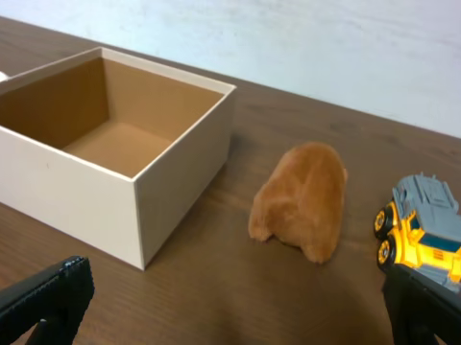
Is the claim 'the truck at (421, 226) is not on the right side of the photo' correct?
no

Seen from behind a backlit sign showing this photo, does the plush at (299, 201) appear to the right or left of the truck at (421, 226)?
right

